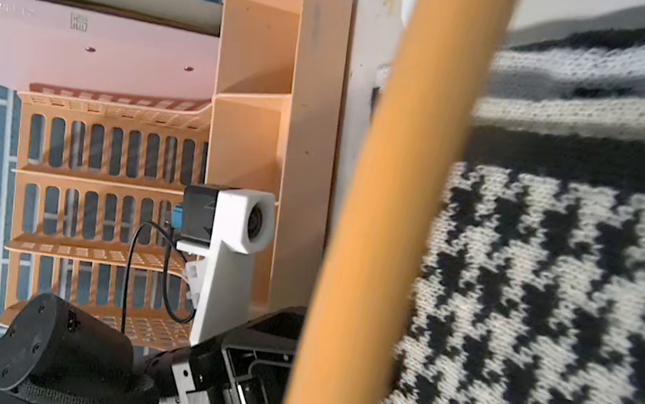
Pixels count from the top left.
The spot at pixel column 555, row 253 lies at roughly 0.205 m from the camera.
As the crow flies, the spot at pixel column 310, row 193 to the spot at pixel column 172, row 59 is 0.173 m.
The actual distance between the spot at pixel column 106, row 190 and the spot at pixel column 479, row 389 is close to 0.522 m.
The depth of the spot at pixel column 575, row 90 is 0.215 m.
